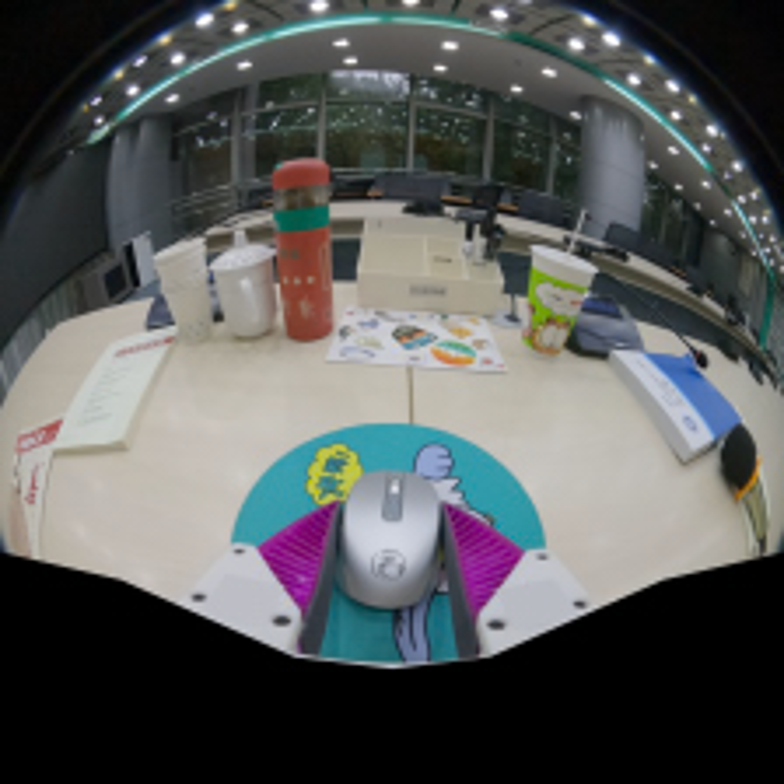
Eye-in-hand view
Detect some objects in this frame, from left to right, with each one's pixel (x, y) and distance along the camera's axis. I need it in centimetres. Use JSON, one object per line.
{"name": "white disposable cup", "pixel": [190, 306], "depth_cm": 34.1}
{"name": "white disposable cup", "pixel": [243, 278], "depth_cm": 31.3}
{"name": "red thermos bottle", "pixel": [299, 190], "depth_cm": 26.3}
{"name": "teal mouse pad", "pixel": [313, 474], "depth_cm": 22.6}
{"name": "beige storage box", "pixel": [407, 264], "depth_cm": 45.0}
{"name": "sticker sheet", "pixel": [432, 341], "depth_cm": 38.8}
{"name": "green paper cup", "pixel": [558, 288], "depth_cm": 30.5}

